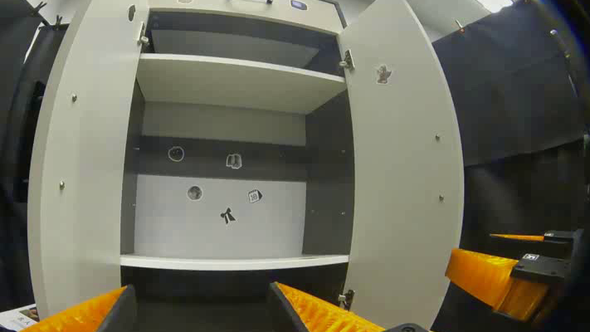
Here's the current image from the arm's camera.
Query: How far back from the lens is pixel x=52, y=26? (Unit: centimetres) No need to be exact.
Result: Roughly 63 cm from the viewpoint.
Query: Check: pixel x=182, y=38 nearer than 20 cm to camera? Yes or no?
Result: no
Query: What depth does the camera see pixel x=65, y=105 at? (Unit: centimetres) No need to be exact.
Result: 16 cm from the camera.
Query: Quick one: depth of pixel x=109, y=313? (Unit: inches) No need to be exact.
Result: Its depth is about 3 in.
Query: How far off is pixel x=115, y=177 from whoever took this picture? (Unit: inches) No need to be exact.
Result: About 13 in.
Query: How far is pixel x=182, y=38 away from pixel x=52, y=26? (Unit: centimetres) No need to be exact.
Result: ~78 cm
